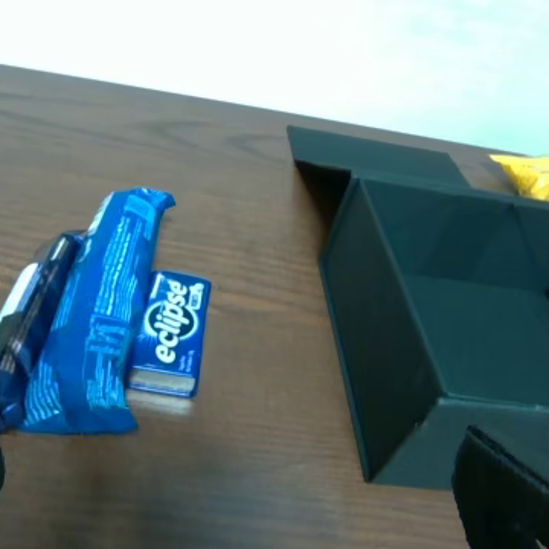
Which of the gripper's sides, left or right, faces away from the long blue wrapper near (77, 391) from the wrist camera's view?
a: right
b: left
a
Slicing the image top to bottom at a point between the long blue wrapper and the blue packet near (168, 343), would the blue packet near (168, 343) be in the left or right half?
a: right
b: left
a
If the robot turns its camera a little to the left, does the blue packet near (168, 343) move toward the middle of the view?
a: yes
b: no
a
